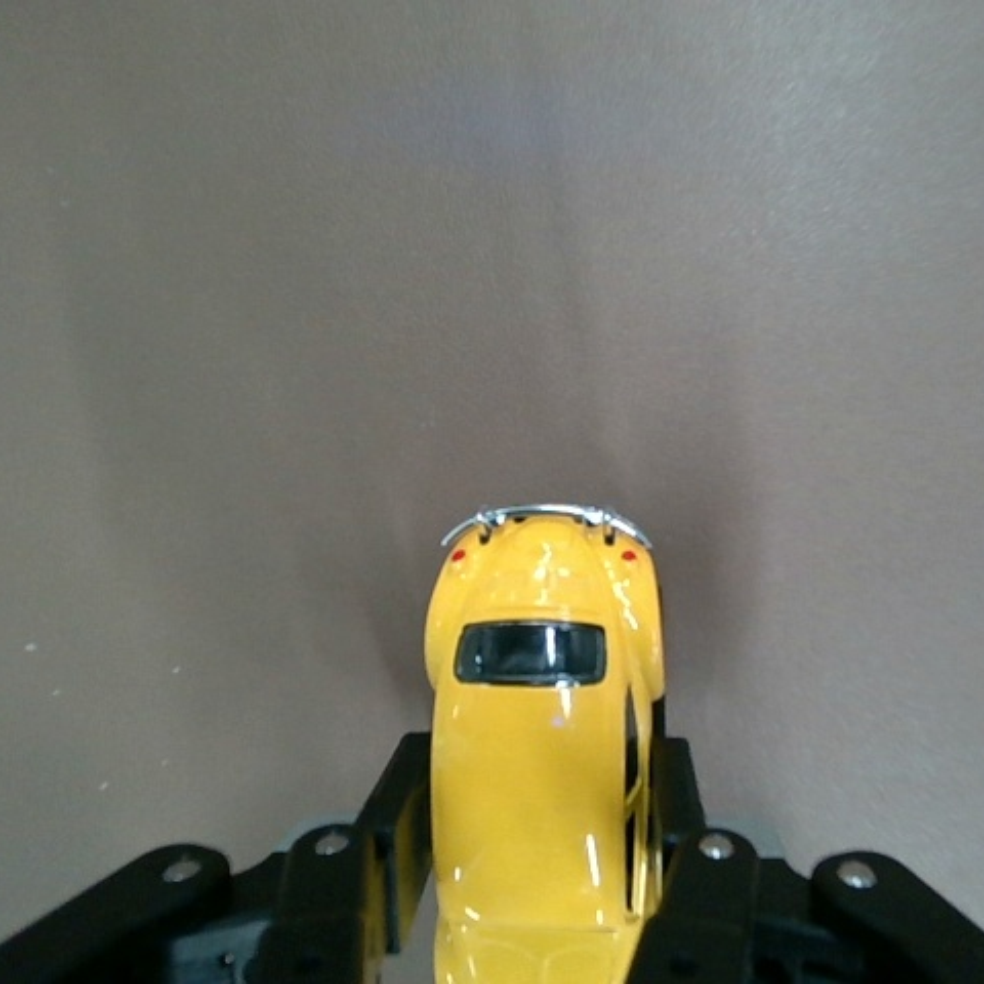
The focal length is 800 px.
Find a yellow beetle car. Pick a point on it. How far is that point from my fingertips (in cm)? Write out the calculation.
Where the fingertips would meet: pixel (549, 784), depth ≈ 16.4 cm
Yellow beetle car: pixel (544, 661), depth ≈ 13.6 cm
Ahead = object depth − fingertip depth = 13.6 − 16.4 = -2.8 cm
Right of the fingertips ≈ 0.1 cm
Down from the fingertips ≈ -3.1 cm
Total distance = √(ahead² + right² + down²) = √((-2.8)² + 0.1² + (-3.1)²) = 4.2 cm
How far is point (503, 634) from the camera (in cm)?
13.7
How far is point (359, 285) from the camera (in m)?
0.17
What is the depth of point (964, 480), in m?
0.16
